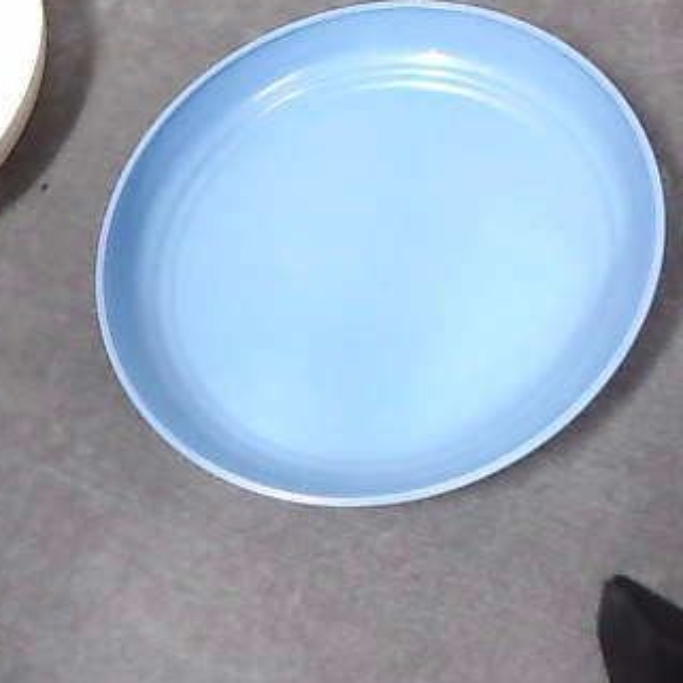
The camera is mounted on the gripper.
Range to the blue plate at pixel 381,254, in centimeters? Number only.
35.5
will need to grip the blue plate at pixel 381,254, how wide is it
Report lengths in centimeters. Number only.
19.7
